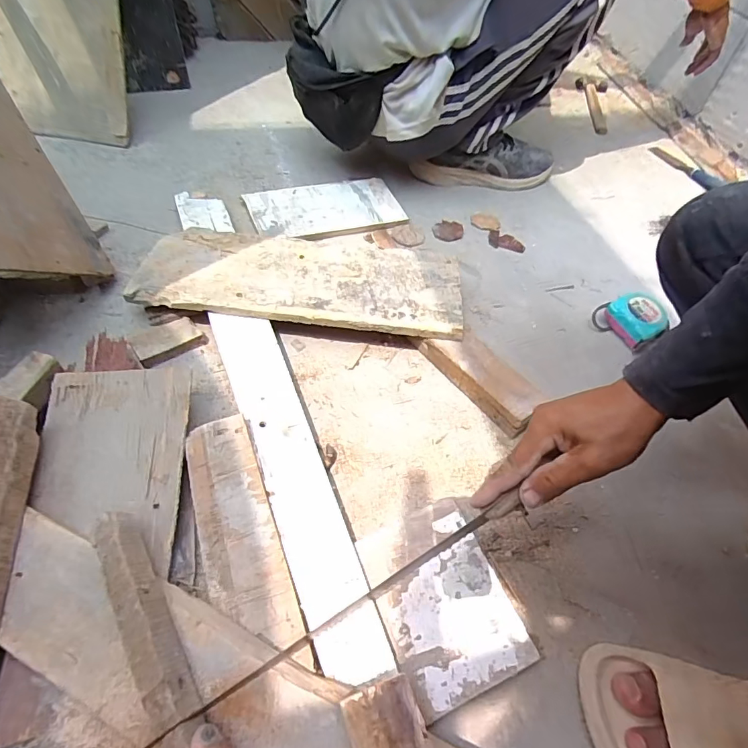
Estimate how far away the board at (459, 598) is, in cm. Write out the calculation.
Edges: (405, 518), (487, 690)
Real span ~ 19.3 cm
Span in the image = sqrt((487 - 405)**2 + (690 - 518)**2) = 191 px
Focal length ~ 460 px
Distance from the camera = focal length * real span / span in the image = 460 * 19.3 / 191 = 46.5 cm
